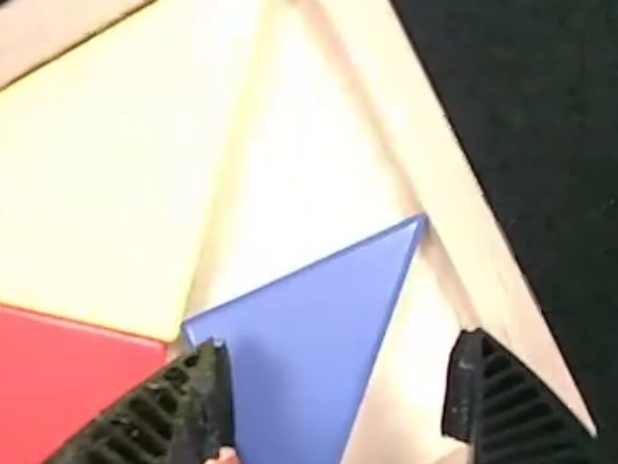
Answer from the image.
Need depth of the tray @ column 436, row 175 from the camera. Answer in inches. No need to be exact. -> 6 in.
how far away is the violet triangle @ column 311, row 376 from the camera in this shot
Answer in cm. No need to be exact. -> 14 cm.
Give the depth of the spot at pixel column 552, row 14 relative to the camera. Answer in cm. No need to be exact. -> 15 cm.
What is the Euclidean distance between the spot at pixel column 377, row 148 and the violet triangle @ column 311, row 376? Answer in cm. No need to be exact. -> 5 cm.
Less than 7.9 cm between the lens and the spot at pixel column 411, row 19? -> No.
